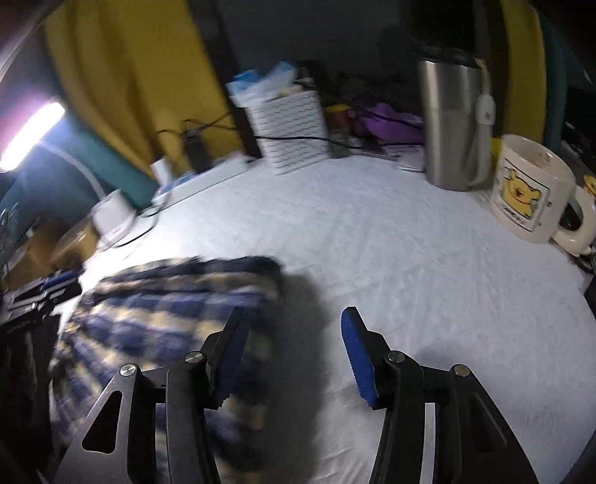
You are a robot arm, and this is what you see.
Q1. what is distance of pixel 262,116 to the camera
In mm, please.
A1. 267 millimetres.

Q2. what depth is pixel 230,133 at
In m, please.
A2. 0.37 metres.

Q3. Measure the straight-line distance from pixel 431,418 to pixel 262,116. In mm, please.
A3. 356 millimetres.

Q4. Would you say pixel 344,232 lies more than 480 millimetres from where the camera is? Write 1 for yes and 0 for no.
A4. 0

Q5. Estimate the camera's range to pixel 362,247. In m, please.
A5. 0.20 metres.

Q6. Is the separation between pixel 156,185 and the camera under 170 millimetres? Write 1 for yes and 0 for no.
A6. 0

